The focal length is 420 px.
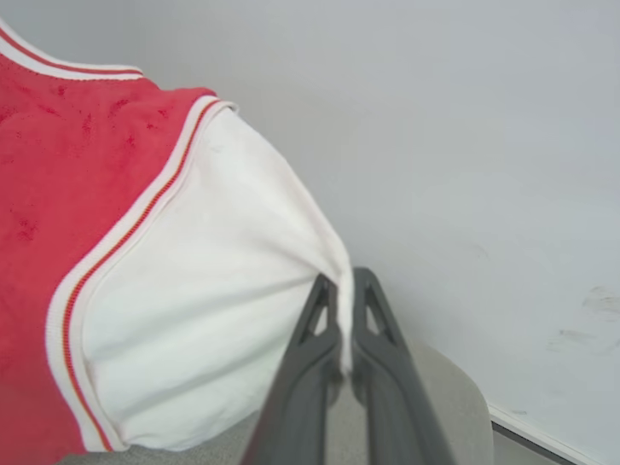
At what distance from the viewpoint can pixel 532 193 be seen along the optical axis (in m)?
0.459

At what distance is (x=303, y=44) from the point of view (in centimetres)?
43.1

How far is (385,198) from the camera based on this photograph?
1.740 feet

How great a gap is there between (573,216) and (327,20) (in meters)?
0.344

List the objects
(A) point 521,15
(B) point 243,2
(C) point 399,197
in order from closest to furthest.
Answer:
(A) point 521,15 < (B) point 243,2 < (C) point 399,197

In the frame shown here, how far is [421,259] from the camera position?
0.585m

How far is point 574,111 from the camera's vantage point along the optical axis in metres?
0.386

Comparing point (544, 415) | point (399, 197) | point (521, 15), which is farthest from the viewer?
point (544, 415)

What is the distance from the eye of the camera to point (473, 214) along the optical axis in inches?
19.83

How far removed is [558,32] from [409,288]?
1.282 ft

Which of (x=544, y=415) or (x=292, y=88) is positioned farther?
(x=544, y=415)

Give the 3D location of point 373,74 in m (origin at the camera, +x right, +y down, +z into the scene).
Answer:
(0.064, -0.160, 0.428)

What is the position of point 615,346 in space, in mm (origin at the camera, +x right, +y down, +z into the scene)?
(462, 172, 583)

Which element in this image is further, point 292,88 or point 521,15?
point 292,88

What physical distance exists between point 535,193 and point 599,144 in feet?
0.263

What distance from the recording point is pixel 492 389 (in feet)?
2.474

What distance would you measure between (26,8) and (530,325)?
784mm

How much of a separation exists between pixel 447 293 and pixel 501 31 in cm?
37.3

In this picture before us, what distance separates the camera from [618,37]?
0.335 m

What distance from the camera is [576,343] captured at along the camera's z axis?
1.976 ft

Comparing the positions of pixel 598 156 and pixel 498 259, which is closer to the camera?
pixel 598 156

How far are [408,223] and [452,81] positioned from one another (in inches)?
7.66

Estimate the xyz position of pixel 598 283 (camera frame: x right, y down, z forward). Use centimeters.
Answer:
(37.7, 6.6, 51.3)
